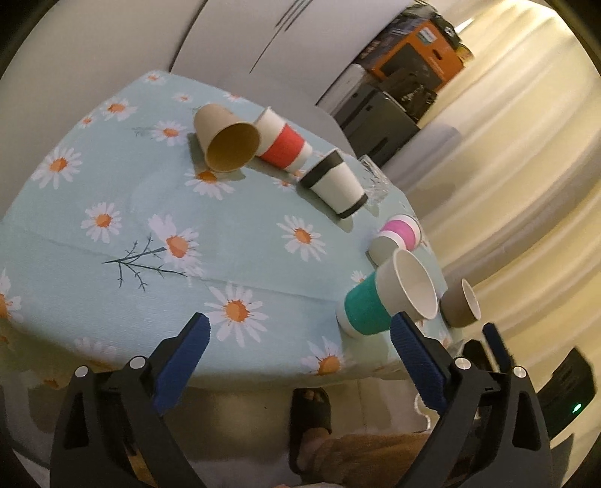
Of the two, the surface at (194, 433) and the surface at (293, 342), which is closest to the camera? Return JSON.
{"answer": "surface at (293, 342)"}
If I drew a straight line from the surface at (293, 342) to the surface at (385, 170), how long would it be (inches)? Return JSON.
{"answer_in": 49.7}
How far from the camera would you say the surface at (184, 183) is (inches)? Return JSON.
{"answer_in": 8.6}
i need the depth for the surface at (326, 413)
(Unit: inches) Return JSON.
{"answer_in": 20.8}
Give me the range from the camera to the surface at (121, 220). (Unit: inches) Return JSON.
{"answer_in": 6.1}
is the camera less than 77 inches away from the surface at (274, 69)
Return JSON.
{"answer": true}
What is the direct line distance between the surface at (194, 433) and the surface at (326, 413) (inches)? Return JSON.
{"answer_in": 14.0}
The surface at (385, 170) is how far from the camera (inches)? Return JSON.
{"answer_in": 48.2}
